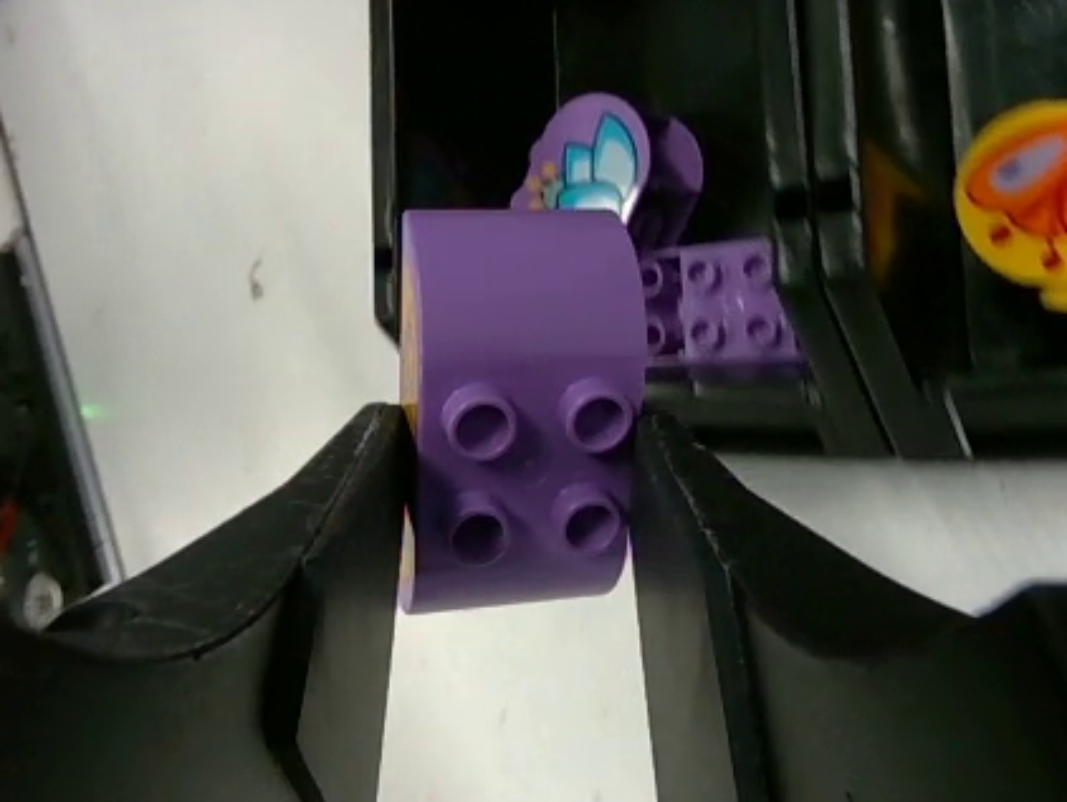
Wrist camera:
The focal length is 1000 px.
The width across the purple brick at (x=522, y=304) works out to 1.2 inches.
The camera is separated from the purple brick at (x=522, y=304) by 5.2 inches.
The length of the purple brick at (x=522, y=304) is about 2.2 inches.
